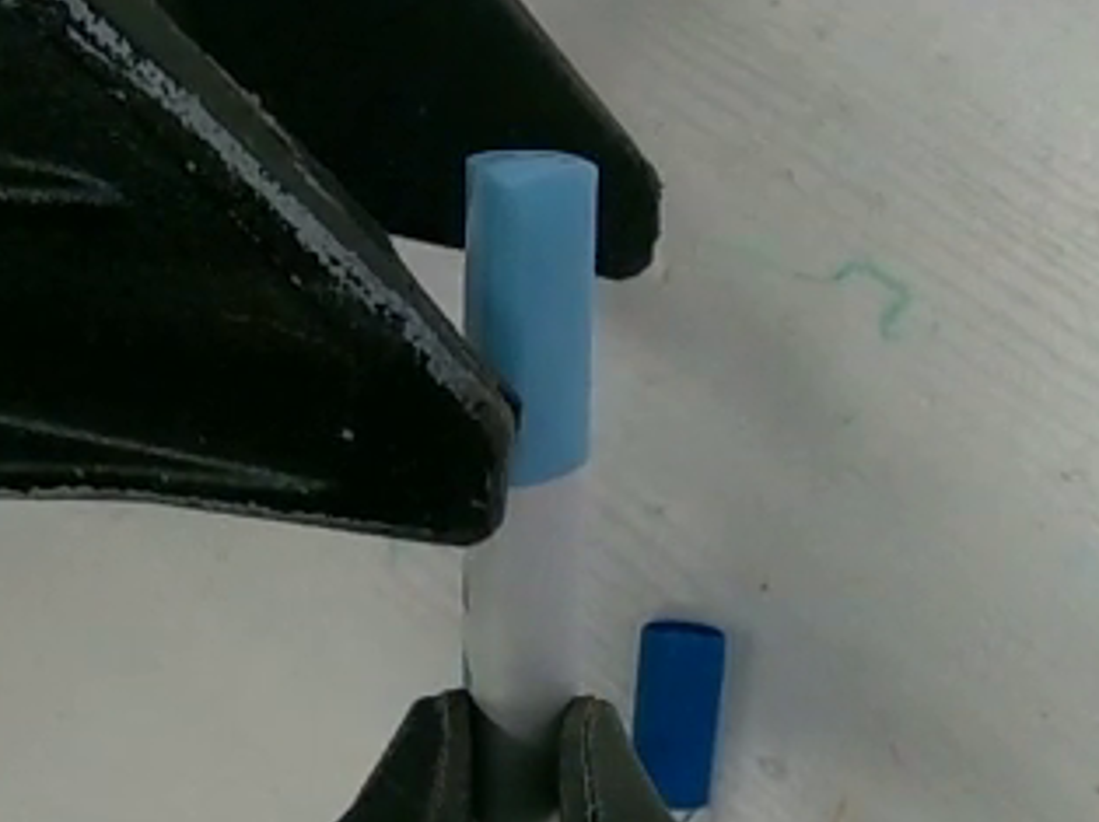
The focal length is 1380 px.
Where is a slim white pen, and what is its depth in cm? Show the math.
Location: (526, 302)
Edge pixels: (466, 668), (578, 671)
Size in pixels = sqrt((578 - 466)^2 + (671 - 668)^2) = 112 px
Real size ≈ 1.1 cm
Depth = focal length * real size / size in pixels = 1380 * 1.1 / 112 = 13.6 cm
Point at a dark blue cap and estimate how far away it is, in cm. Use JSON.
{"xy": [684, 652], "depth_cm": 23.8}
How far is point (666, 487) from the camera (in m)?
0.25
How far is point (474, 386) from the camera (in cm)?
10.3
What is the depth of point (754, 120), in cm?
24.1
